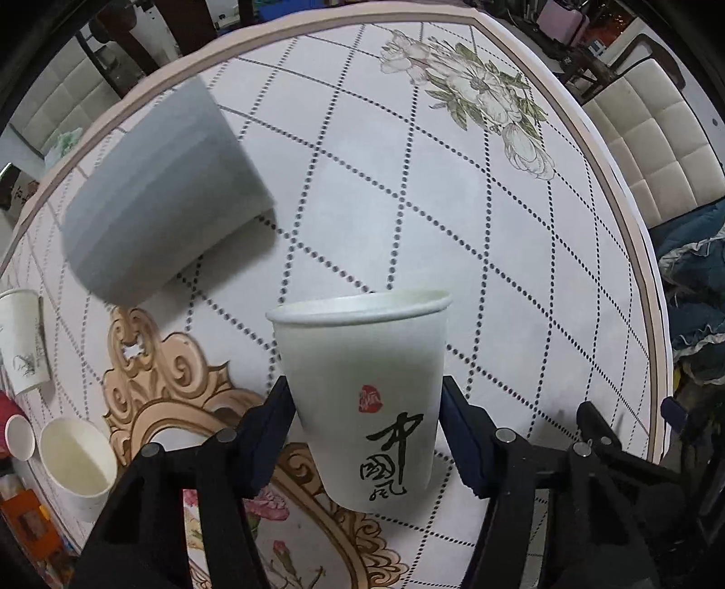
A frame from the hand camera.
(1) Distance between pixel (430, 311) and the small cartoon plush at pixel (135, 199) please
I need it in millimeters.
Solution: small cartoon plush not found
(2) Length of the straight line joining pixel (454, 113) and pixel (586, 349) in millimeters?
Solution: 178 mm
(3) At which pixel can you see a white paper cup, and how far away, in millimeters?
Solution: (363, 394), 77 mm
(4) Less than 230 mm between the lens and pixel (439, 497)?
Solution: yep
